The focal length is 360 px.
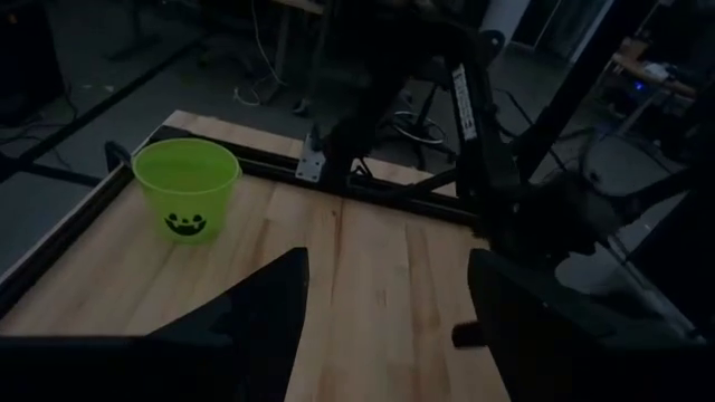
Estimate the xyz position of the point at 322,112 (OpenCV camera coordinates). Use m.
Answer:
(-0.311, -0.760, 2.991)

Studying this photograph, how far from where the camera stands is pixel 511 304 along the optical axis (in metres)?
0.082

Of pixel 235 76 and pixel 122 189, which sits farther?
pixel 235 76

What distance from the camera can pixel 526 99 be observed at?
4.304 metres

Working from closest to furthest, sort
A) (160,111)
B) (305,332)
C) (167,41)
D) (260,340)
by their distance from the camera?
(260,340) < (305,332) < (160,111) < (167,41)

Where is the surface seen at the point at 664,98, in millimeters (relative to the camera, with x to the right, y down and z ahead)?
(3485, -1206, 4097)

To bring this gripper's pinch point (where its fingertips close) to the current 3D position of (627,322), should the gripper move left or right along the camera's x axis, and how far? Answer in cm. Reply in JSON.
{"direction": "right", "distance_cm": 3.7}

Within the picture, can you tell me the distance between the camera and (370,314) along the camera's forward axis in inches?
22.70

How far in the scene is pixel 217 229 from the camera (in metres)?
0.601

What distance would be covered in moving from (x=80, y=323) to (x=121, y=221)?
7.23 inches

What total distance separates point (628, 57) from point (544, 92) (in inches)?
37.32

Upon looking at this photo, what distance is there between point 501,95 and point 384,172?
392.9 centimetres

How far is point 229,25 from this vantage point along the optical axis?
3514 millimetres

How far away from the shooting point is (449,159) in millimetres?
2831

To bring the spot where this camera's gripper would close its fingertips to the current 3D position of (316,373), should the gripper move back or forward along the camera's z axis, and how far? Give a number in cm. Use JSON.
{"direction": "forward", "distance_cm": 37.0}

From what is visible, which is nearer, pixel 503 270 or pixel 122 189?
pixel 503 270

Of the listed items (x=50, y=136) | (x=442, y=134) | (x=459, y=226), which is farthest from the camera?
(x=442, y=134)

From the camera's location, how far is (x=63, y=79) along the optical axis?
87.55 inches

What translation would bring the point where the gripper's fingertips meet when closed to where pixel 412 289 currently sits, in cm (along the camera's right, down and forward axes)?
(8.4, 13.3, 53.1)

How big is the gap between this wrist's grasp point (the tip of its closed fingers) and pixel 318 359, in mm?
438

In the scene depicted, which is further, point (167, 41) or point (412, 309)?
point (167, 41)

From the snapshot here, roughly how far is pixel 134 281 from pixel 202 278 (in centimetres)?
8.9

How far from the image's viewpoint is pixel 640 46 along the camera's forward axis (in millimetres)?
4322

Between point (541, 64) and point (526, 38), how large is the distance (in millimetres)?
447

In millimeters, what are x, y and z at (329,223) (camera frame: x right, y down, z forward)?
(-61, 39, 712)

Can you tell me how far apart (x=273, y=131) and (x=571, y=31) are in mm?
5076

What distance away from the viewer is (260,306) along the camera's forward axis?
0.223 ft
